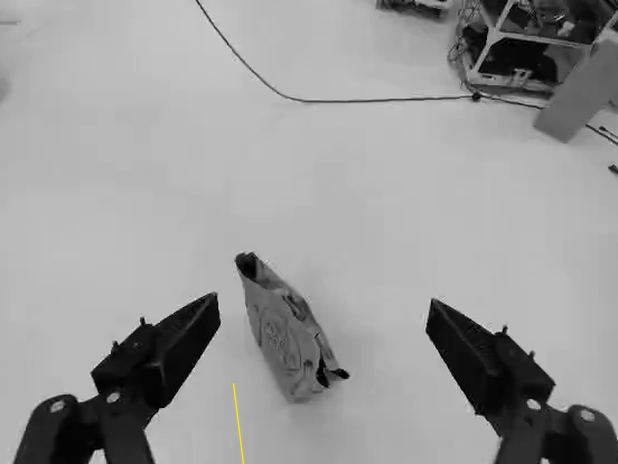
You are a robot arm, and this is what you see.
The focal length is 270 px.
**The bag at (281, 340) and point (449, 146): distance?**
121.9 centimetres

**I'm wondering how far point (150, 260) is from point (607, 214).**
193.5 centimetres

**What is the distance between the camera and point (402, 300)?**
91.2 centimetres

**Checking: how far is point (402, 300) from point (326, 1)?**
209.2 centimetres

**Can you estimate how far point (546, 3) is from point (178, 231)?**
218.7 centimetres

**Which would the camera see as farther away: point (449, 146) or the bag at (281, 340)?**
point (449, 146)

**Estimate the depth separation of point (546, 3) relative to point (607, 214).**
24.8 centimetres

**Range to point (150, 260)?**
96.0 centimetres

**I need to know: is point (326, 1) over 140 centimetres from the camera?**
yes

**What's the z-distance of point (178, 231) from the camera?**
102.1 centimetres

